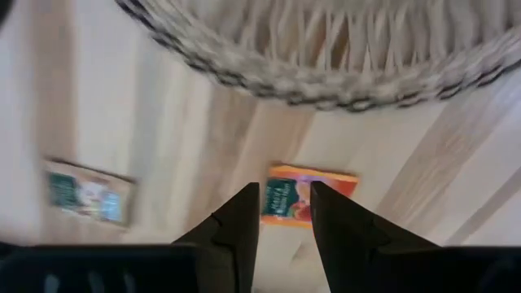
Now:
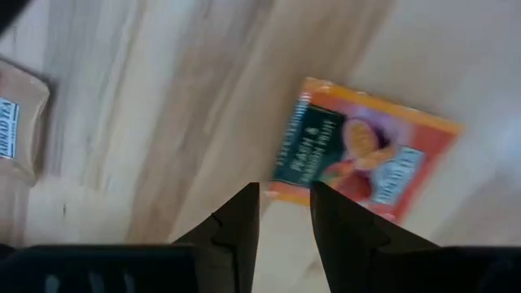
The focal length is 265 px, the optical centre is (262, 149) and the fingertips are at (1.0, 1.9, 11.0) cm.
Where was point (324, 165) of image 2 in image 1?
[289, 205]
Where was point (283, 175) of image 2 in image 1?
[268, 211]
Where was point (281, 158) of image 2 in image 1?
[265, 204]
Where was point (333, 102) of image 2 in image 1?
[287, 174]
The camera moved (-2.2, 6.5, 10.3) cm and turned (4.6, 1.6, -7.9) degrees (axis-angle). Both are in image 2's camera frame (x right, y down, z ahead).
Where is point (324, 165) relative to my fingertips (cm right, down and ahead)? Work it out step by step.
Match in image 1: (289, 205)
Lens distortion: small
Corrected for the turn = (289, 205) rotated by (-4.6, -1.6, 7.9) degrees = (272, 230)
Disparity in y = 230 - 165 = 65 px
Pixels from centre = 230 - 149 = 81 px
Depth = (focal length × move down - pixels from centre × move ahead) / disparity = (265 × 6.5 - 81 × 10.3) / 65 = (1722.5 - 834.3) / 65 = 888.2 / 65 = 13.7 cm
Right of the camera = (x - centre x) × depth / focal length = (324 - 262) × 13.7 / 265 = 3.2 cm
Down from the camera = (y - centre y) × depth / focal length = (165 - 149) × 13.7 / 265 = 0.8 cm
Offset = (right, down, depth) - fingertips = (3.2, 0.8, 13.7) - (1.0, 1.9, 11.0) = (2.2, -1.1, 2.7) cm
Would the fingertips close on that exact spot? no
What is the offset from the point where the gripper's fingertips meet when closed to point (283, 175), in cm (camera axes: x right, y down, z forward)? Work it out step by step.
Match in image 1: (268, 211)
Lens distortion: small
Corrected for the turn = (268, 211) rotated by (-4.6, -1.6, 7.9) degrees = (250, 234)
Disparity in y = 234 - 175 = 59 px
Pixels from centre = 234 - 149 = 85 px
Depth = (focal length × move down - pixels from centre × move ahead) / disparity = (265 × 6.5 - 85 × 10.3) / 59 = (1722.5 - 875.5) / 59 = 847 / 59 = 14.4 cm
Right of the camera = (x - centre x) × depth / focal length = (283 - 262) × 14.4 / 265 = 1.1 cm
Down from the camera = (y - centre y) × depth / focal length = (175 - 149) × 14.4 / 265 = 1.4 cm
Offset = (right, down, depth) - fingertips = (1.1, 1.4, 14.4) - (1.0, 1.9, 11.0) = (0.1, -0.5, 3.4) cm
Would the fingertips close on that exact spot? no
